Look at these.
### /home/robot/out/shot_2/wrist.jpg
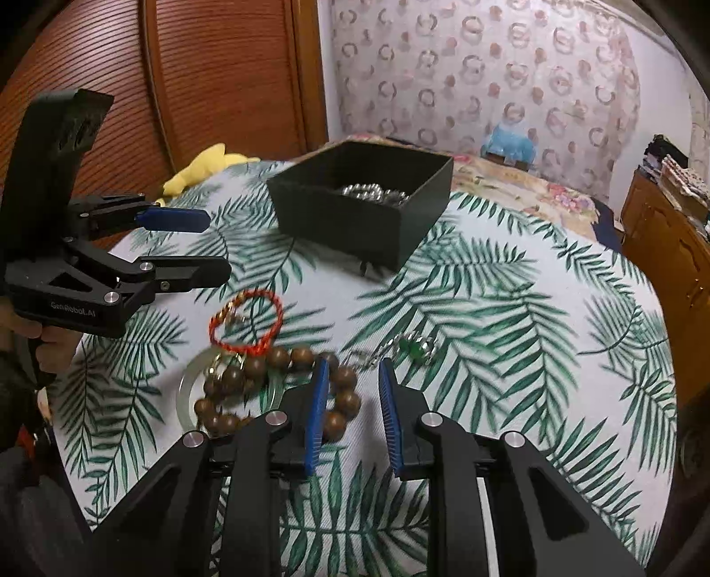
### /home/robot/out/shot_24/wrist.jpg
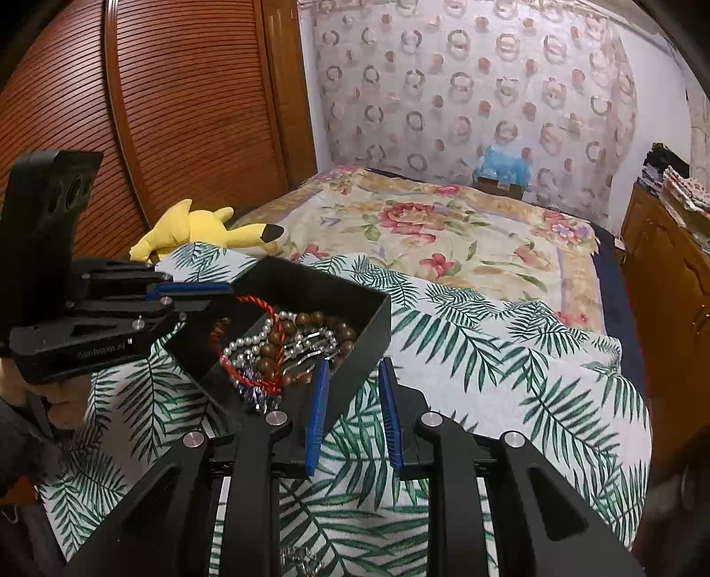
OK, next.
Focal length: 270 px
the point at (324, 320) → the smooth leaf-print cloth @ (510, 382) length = 16.4 cm
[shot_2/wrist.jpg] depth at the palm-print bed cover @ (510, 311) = 17.0 cm
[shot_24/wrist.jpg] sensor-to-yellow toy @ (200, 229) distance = 62.9 cm
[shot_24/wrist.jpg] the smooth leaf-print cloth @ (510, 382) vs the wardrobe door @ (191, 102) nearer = the smooth leaf-print cloth
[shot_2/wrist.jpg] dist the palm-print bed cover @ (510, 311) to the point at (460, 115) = 199.0 cm
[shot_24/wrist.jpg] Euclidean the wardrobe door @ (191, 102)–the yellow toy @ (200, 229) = 57.2 cm
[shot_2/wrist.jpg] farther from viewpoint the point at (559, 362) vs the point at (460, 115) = the point at (460, 115)
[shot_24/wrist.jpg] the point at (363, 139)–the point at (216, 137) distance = 132.9 cm
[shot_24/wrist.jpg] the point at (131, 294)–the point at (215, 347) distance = 9.6 cm
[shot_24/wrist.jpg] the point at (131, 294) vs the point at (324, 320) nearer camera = the point at (131, 294)
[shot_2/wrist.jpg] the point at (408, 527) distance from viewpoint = 9.2 cm
